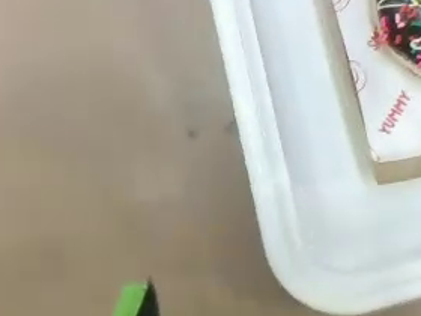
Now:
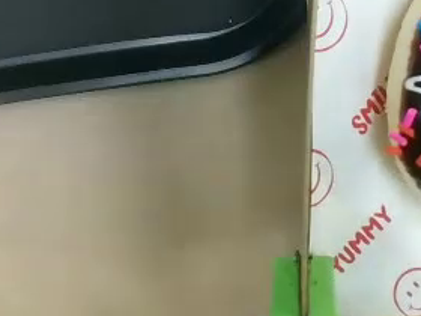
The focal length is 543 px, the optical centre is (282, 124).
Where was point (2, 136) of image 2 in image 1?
out of view
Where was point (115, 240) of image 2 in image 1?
out of view
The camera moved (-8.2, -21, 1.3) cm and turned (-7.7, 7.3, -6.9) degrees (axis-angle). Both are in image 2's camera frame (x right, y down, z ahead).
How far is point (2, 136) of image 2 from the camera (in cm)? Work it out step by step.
Match in image 1: out of view, so can't triangulate
Depth ≈ 20.3 cm
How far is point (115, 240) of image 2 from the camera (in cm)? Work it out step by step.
Match in image 1: out of view, so can't triangulate
Depth ≈ 21.9 cm
